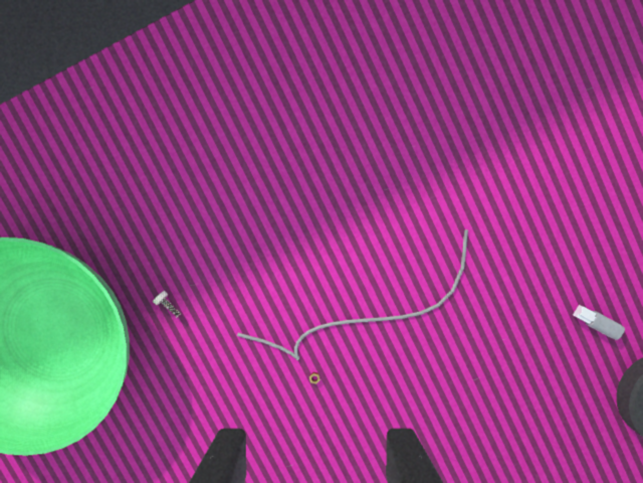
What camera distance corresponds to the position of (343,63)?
37.5 cm

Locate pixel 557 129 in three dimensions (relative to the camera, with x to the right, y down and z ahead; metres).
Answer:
(0.225, -0.107, 0.379)

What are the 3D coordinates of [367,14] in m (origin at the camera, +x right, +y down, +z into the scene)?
(0.043, -0.212, 0.371)

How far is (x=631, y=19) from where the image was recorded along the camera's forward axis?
1.211ft

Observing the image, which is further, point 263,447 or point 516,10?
point 263,447

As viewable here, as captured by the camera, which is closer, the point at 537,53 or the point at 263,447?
the point at 537,53

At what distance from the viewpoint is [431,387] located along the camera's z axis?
1.323 feet

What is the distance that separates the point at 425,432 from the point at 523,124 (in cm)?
32.1

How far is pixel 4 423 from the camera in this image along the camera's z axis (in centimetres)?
37.3

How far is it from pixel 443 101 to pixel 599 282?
0.773 ft

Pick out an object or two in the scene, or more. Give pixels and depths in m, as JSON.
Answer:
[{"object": "plug", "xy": [600, 322], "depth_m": 0.383}, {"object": "bowl", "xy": [55, 347], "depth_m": 0.399}, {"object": "bolt", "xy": [166, 303], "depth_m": 0.389}, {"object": "nut", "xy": [314, 380], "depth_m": 0.401}]

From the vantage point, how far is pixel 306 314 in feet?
1.30

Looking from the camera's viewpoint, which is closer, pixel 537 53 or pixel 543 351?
pixel 537 53

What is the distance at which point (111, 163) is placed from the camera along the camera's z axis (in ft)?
1.26

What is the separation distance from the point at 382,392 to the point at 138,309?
26.1cm

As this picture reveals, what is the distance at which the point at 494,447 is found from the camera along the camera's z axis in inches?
16.07

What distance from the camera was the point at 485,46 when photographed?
0.37 m

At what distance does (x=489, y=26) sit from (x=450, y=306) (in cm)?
26.8
